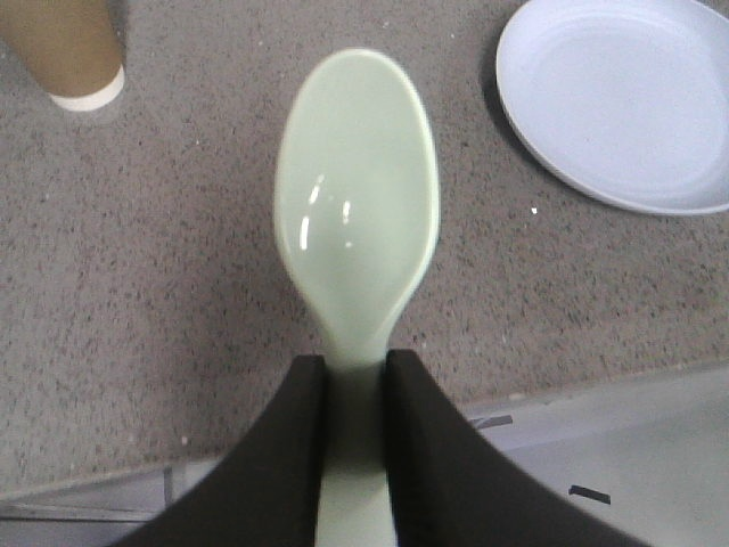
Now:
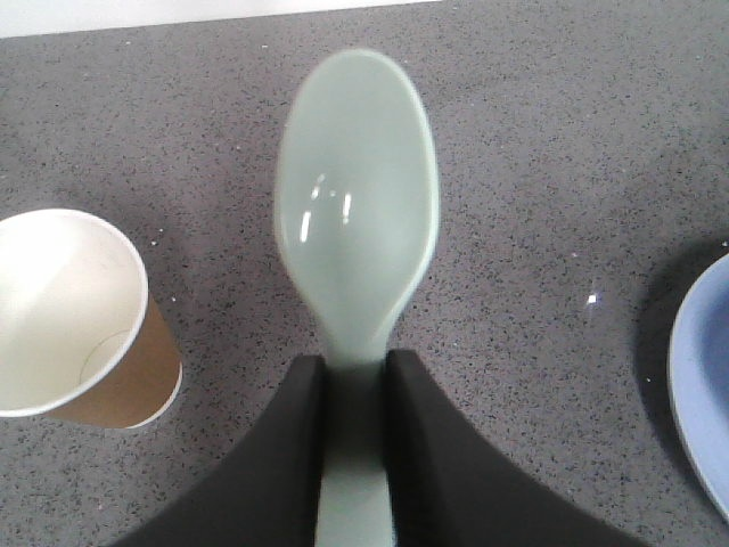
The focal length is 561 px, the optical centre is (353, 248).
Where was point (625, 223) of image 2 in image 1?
out of view
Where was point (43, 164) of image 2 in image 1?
out of view
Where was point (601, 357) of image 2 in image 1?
[454, 70]
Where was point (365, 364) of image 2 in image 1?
moved
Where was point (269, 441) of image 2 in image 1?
on the gripper
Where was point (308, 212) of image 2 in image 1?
moved
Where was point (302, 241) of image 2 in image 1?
moved
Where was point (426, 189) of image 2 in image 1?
moved
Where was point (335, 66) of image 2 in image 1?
moved
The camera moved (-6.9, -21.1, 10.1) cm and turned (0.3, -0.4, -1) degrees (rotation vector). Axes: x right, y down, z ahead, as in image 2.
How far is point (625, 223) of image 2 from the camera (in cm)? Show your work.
Match in image 1: out of view, so can't triangulate
Estimated depth: about 40.7 cm
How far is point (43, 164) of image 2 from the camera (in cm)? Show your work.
Match in image 1: out of view, so can't triangulate
Estimated depth: about 40.3 cm
